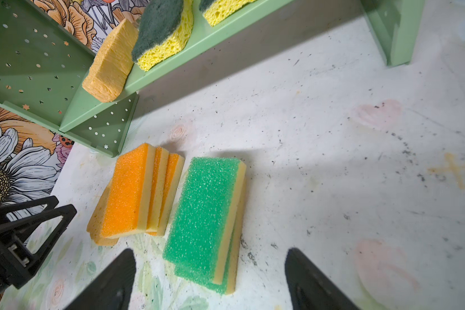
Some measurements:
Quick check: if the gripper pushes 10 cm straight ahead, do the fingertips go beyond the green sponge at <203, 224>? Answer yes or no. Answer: Yes
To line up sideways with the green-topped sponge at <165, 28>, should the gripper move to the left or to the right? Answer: Left
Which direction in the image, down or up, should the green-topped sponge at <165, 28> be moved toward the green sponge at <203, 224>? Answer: Down
